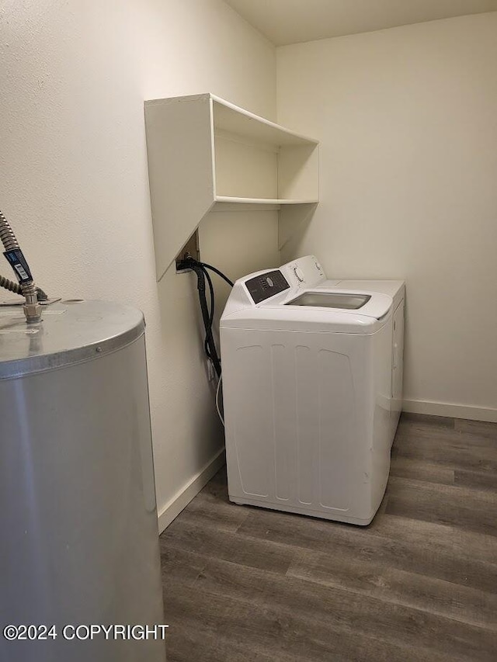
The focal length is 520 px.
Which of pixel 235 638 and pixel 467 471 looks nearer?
pixel 235 638

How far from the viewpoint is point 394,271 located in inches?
124

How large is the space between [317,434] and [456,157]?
1.83 m

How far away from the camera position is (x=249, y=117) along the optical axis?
2176mm

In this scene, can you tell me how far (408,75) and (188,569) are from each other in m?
2.76

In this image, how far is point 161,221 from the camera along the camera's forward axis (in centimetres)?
200

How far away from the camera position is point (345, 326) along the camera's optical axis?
6.57ft

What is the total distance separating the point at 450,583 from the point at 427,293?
1745 millimetres

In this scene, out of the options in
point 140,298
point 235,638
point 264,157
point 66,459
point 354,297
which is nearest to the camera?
point 66,459

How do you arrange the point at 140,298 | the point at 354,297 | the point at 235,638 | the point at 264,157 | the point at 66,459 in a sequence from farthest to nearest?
the point at 264,157 → the point at 354,297 → the point at 140,298 → the point at 235,638 → the point at 66,459

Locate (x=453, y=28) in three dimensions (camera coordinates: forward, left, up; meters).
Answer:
(2.79, -1.10, 1.63)

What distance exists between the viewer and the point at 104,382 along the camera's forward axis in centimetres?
92

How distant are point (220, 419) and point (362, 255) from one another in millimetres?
1360

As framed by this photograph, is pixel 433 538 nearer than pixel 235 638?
No

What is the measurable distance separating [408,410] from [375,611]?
1.76 meters

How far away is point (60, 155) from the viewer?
153cm

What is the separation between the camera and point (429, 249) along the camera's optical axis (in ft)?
10.1

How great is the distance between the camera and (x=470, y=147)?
114 inches

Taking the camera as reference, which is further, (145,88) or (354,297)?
(354,297)

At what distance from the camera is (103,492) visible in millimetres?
937

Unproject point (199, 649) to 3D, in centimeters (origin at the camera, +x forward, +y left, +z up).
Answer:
(159, 15, -98)

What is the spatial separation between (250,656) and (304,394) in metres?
0.95

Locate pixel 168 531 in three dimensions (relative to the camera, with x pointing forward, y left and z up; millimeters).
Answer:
(2176, 333, -839)
